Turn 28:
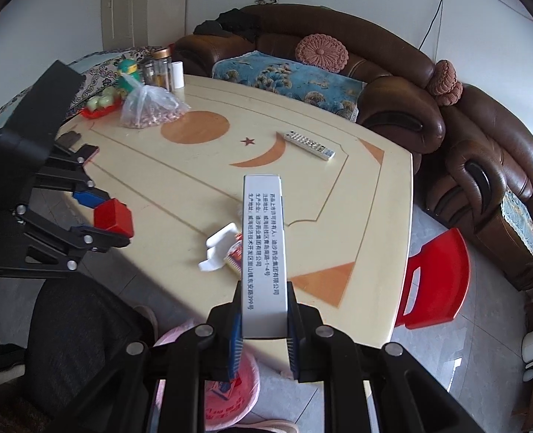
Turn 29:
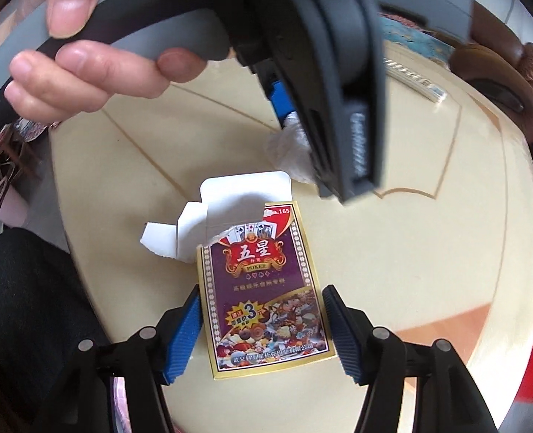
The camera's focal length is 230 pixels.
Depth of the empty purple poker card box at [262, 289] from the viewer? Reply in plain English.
It's about 4.0 inches away.
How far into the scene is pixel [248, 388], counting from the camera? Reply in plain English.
About 3.8 inches from the camera.
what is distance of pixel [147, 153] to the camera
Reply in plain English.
7.4 inches, roughly.
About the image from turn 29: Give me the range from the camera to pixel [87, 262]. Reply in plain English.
Somewhere near 5.4 inches.
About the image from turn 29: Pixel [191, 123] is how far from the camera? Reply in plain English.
Maybe 8.0 inches.
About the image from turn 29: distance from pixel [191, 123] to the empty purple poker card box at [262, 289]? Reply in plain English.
7.0 inches
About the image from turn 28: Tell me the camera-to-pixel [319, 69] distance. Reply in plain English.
48.4 inches from the camera.
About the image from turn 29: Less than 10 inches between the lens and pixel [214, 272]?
yes
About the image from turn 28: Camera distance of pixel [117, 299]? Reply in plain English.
16.5 inches.
